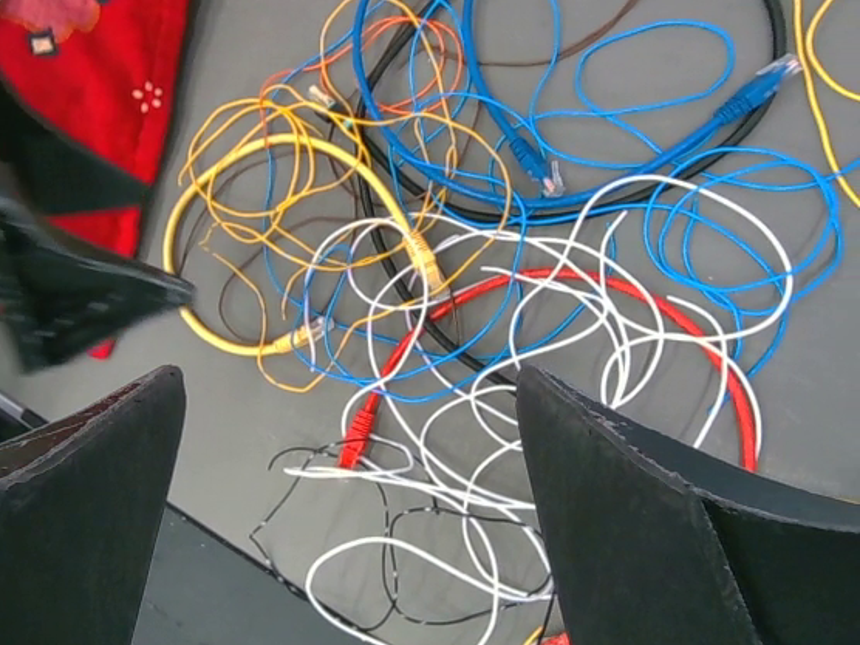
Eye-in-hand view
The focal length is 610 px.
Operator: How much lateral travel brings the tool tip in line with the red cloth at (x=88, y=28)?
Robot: 0.198 metres left
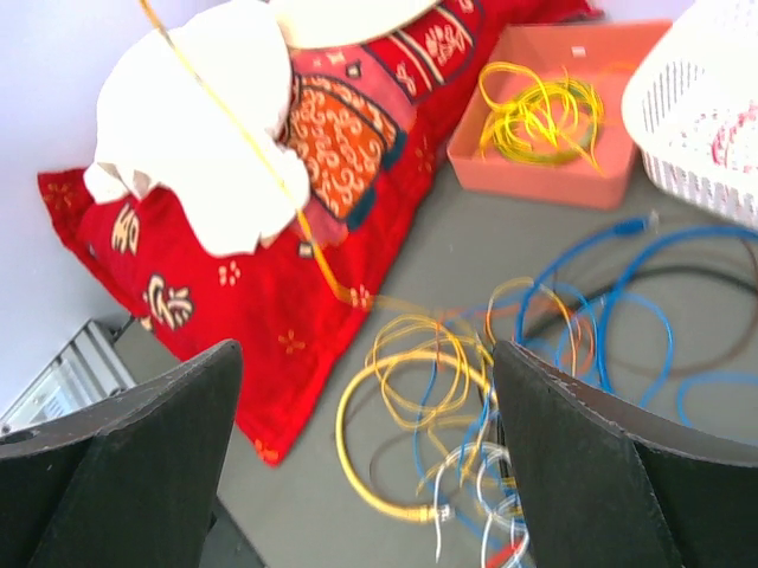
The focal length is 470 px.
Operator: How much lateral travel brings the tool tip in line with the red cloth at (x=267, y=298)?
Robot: 0.113 metres left
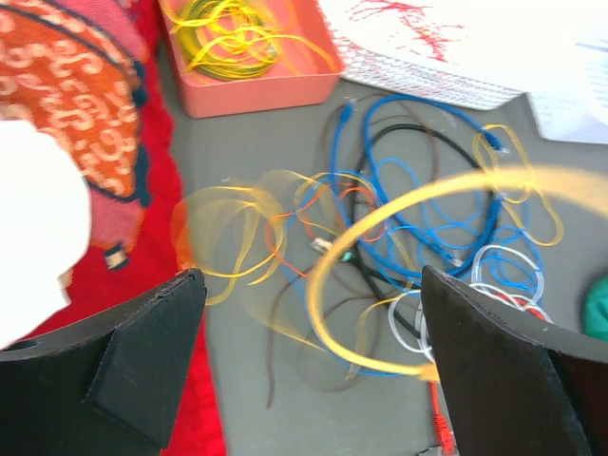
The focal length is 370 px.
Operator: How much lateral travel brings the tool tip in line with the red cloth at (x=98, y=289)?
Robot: 0.143 metres left
